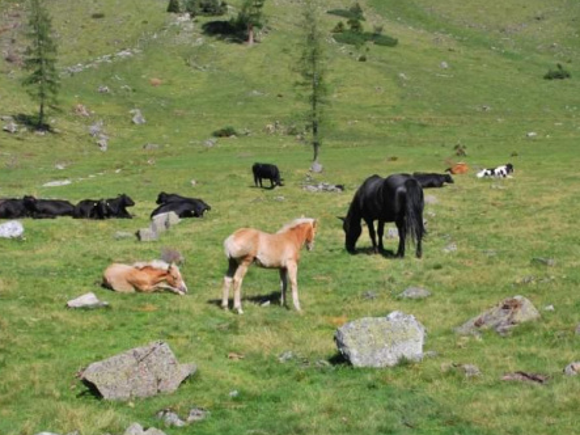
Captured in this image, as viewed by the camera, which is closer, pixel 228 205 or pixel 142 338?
pixel 142 338

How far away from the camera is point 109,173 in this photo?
54082 mm

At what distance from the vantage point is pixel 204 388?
13231mm

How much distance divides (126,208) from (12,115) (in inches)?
1690

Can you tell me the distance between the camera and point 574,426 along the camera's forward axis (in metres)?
11.0

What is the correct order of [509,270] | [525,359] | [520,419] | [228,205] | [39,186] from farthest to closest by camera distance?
[39,186] > [228,205] > [509,270] > [525,359] > [520,419]

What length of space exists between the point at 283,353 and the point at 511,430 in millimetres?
5728

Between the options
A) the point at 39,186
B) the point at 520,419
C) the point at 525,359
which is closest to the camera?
the point at 520,419

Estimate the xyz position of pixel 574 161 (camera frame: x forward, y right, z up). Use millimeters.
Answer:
(52455, 21379, 4188)

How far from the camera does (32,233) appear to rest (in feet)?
95.1

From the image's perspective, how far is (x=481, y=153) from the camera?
203 ft

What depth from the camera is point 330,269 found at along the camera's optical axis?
2383 centimetres

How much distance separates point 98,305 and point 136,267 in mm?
2294

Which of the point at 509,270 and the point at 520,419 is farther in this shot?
the point at 509,270

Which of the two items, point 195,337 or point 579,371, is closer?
point 579,371

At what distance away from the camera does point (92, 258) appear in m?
24.4

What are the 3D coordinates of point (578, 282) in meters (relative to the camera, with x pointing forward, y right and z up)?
(19.94, 8.27, -1.86)

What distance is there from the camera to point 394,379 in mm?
13526

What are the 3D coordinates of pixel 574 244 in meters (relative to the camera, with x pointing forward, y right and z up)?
(25.42, 10.38, -0.98)

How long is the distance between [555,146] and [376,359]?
182 feet

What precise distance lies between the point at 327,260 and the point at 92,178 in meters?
29.7

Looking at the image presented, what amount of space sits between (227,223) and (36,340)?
55.1ft

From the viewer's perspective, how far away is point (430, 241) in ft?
91.8
